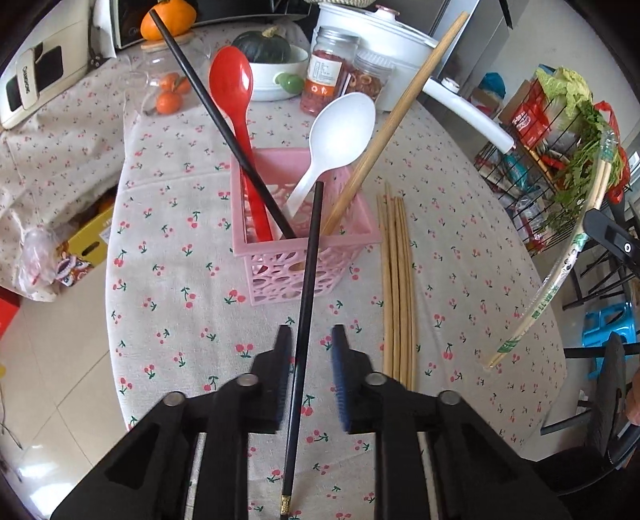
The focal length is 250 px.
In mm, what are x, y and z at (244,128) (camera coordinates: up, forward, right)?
(84, 125, -41)

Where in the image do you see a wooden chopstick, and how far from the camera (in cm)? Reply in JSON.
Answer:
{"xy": [397, 116], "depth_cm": 10.7}

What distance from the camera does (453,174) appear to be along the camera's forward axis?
35.1 centimetres

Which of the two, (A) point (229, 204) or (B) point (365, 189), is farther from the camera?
(B) point (365, 189)

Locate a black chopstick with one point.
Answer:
(305, 304)

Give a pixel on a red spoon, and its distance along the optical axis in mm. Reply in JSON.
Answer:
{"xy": [233, 92], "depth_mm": 111}

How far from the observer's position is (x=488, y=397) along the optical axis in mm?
196

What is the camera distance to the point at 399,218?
0.880 ft

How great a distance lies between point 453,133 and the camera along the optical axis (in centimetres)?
129.2

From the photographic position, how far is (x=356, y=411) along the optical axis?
6.7cm

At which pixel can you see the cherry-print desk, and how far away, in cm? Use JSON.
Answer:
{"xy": [180, 312], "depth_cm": 18.2}

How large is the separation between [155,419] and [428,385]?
223mm

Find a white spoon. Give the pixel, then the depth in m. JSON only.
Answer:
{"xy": [340, 129], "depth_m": 0.131}

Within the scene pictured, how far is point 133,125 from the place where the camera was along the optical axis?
10.13 inches

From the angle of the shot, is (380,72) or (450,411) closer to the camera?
(450,411)

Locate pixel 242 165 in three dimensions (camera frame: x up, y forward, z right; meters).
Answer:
(0.062, 0.132, -0.042)

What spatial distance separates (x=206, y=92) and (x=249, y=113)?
0.247 meters

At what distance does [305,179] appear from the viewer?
15.1cm

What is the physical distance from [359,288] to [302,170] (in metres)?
0.120

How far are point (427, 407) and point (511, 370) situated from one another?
274mm

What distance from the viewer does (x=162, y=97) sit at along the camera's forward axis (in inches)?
9.67

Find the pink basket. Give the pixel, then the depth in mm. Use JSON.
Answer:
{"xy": [294, 275], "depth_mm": 159}

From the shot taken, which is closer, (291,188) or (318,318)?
(291,188)
